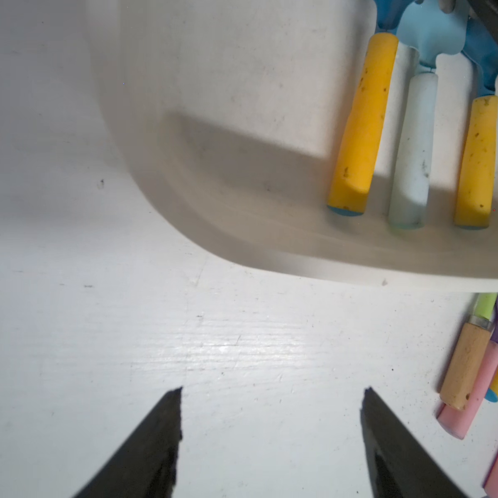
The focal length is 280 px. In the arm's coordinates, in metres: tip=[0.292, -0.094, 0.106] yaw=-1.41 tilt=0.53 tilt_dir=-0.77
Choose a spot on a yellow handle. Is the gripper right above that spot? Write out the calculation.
Yellow handle: at (360, 129)
Going straight down, the gripper lands at: (209, 304)
Offset right in the image: about 0.093 m
Offset up in the image: about 0.102 m
Image right, in the arm's axes = (cos(yaw), sin(yaw)) = (cos(-1.41), sin(-1.41)) = (0.160, -0.987)
Image up, in the arm's axes = (-sin(yaw), cos(yaw)) = (0.987, 0.160)
Move = offset right * image right + offset up * image up = 0.093 * (0.160, -0.987) + 0.102 * (0.987, 0.160) = (0.116, -0.075) m
New position = tip + move = (0.292, -0.094) + (0.116, -0.075) = (0.408, -0.169) m
Distance to move = sqrt(0.116^2 + (-0.075)^2) = 0.138 m
Lined up (within 0.02 m)? 0.138 >= 0.02, so no
